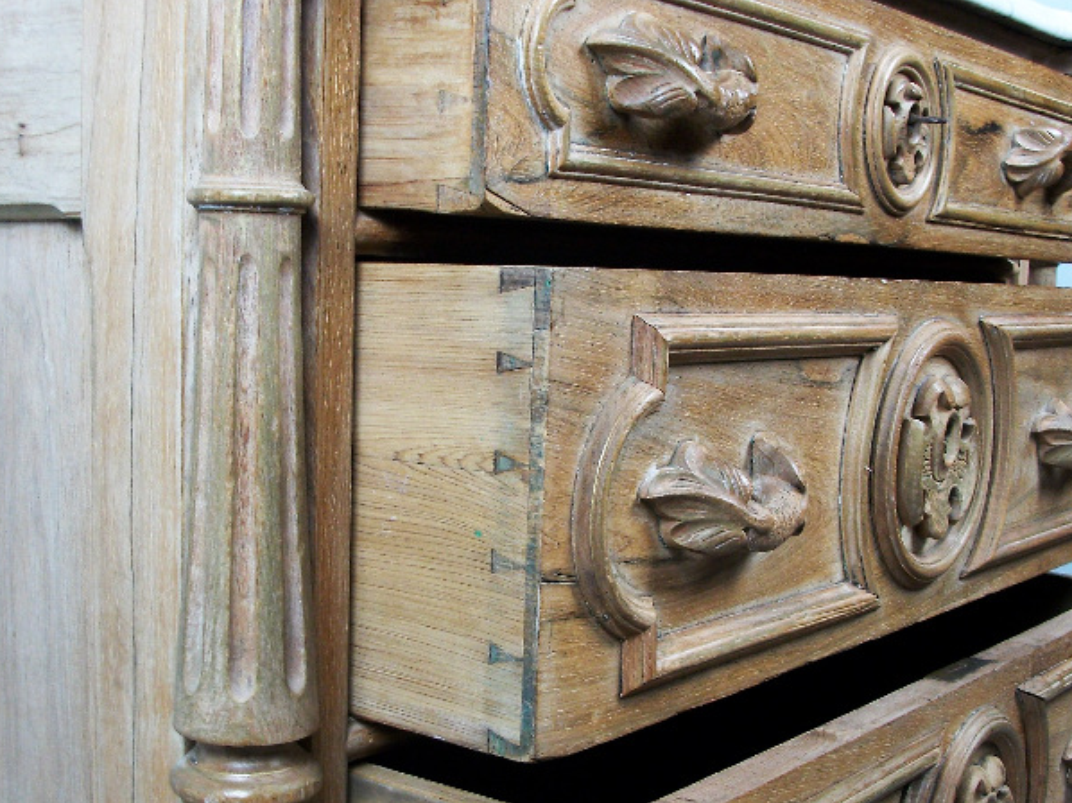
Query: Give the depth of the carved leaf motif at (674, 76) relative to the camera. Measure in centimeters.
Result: About 112.7 cm
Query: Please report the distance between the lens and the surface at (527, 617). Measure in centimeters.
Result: About 109.6 cm
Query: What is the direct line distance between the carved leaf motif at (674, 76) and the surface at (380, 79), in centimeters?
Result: About 14.5 cm
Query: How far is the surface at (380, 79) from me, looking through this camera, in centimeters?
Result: About 112.0 cm
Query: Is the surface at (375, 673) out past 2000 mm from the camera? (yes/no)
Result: No
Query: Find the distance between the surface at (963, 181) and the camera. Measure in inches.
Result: About 58.5 in
